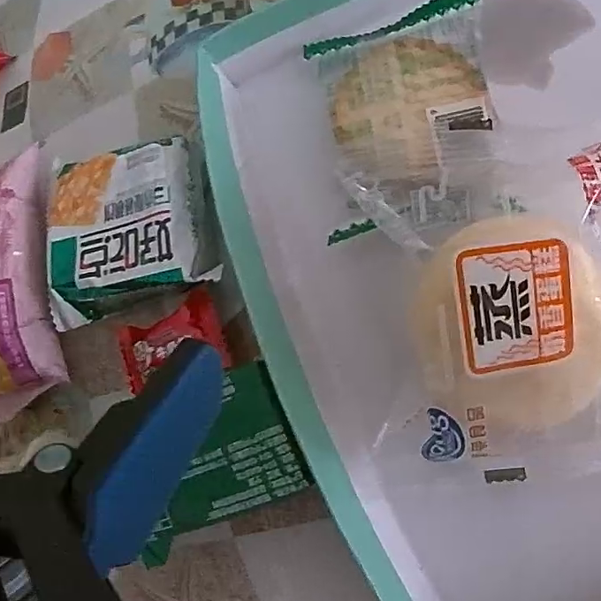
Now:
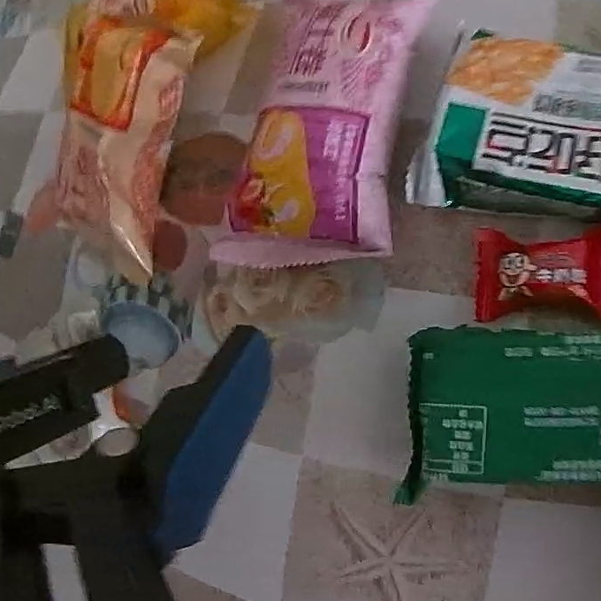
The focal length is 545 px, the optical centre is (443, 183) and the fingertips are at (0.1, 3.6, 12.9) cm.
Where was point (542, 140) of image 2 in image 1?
[115, 244]
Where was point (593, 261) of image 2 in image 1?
[197, 323]
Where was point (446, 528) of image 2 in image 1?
[211, 574]
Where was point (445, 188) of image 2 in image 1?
[78, 310]
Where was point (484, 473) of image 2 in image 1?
[175, 526]
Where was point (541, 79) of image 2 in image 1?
[104, 191]
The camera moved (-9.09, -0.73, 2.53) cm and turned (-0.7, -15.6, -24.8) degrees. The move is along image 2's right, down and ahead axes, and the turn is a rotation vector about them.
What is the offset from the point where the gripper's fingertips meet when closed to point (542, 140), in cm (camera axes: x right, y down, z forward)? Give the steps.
Same point in image 1: (115, 244)
Lens distortion: too large to triangulate
Depth ≈ 15.5 cm
Right of the camera = (x − centre x) × depth ÷ focal length = (542 − 443) × 15.5 ÷ 545 = 2.8 cm
Down from the camera = (y − centre y) × depth ÷ focal length = (140 − 183) × 15.5 ÷ 545 = -1.2 cm
Offset = (right, down, depth) − fingertips = (2.8, -1.2, 15.5) − (0.1, 3.6, 12.9) = (2.7, -4.8, 2.6) cm
Would the fingertips close on that exact spot? no
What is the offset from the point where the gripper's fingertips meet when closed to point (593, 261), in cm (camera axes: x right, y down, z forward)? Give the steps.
Same point in image 1: (197, 323)
Lens distortion: too large to triangulate
Depth ≈ 15.2 cm
Right of the camera = (x − centre x) × depth ÷ focal length = (593 − 443) × 15.2 ÷ 545 = 4.2 cm
Down from the camera = (y − centre y) × depth ÷ focal length = (261 − 183) × 15.2 ÷ 545 = 2.2 cm
Offset = (right, down, depth) − fingertips = (4.2, 2.2, 15.2) − (0.1, 3.6, 12.9) = (4.1, -1.4, 2.3) cm
Would the fingertips close on that exact spot? no
